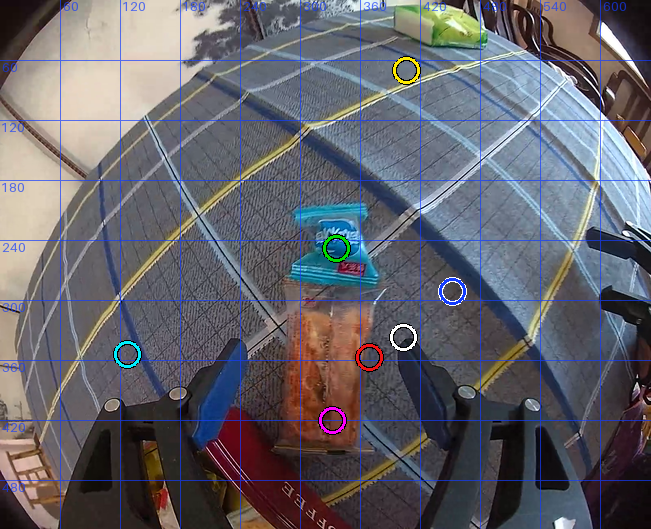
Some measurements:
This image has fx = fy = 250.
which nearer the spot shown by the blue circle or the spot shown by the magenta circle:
the spot shown by the magenta circle
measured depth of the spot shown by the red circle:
0.132 meters
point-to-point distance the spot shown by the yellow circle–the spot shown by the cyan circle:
0.394 meters
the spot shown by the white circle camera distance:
0.133 meters
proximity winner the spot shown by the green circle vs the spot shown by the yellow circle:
the spot shown by the green circle
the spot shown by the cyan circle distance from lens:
0.151 meters
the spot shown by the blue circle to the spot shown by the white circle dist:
0.041 meters
